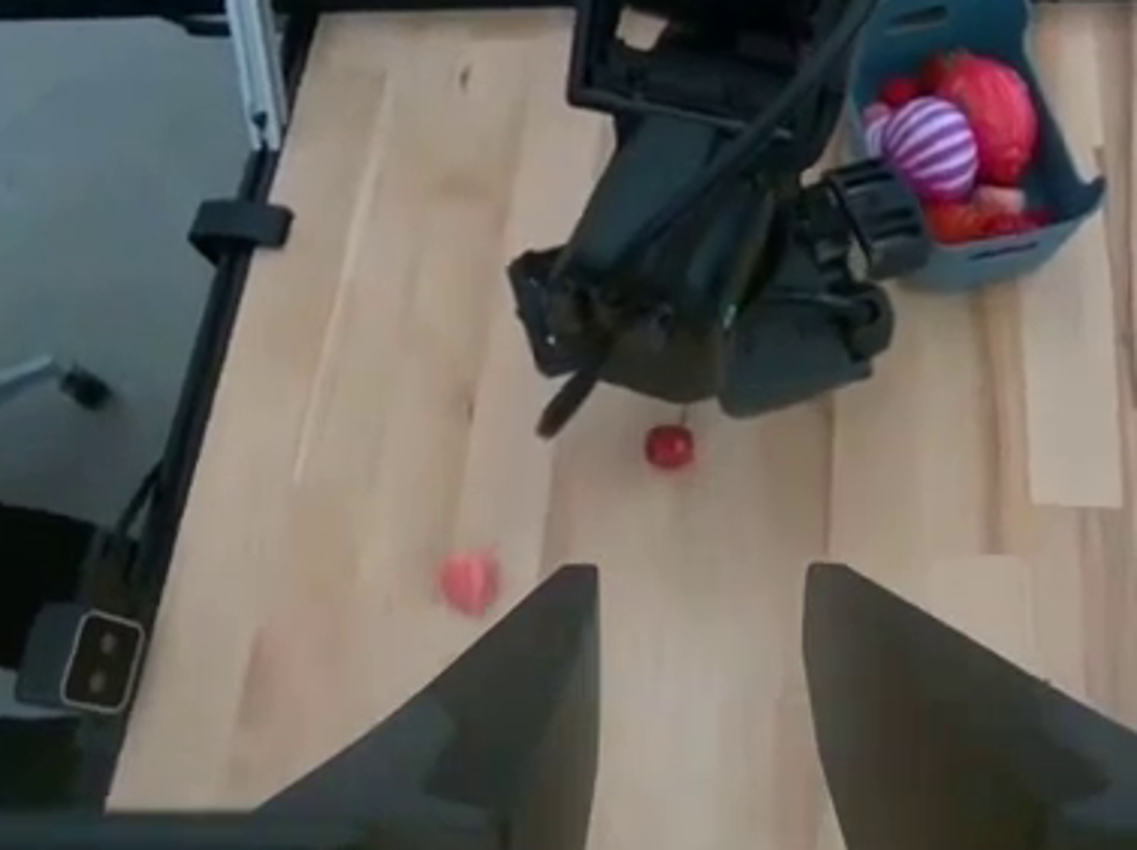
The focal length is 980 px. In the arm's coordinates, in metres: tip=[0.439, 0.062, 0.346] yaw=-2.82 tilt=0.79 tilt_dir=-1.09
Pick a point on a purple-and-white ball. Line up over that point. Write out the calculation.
Purple-and-white ball: at (927, 146)
Going straight down, the gripper lands at: (778, 796)
Gap right in the picture ≈ 0.093 m
Gap up in the picture ≈ 0.294 m
Picture right, in the arm's axes = (cos(yaw), sin(yaw)) = (cos(-2.82), sin(-2.82)) = (-0.949, -0.316)
Picture up, in the arm's axes = (-sin(yaw), cos(yaw)) = (0.316, -0.949)
Move = gap right × picture right + gap up × picture up = 0.093 × (-0.949, -0.316) + 0.294 × (0.316, -0.949) = (0.005, -0.308) m
Target = tip + move = (0.439, 0.062) + (0.005, -0.308) = (0.444, -0.246) m
Distance to move = √(0.005² + (-0.308)²) = 0.308 m
Lined up before the move (within 0.02 m)? 0.308 ≥ 0.02, so no
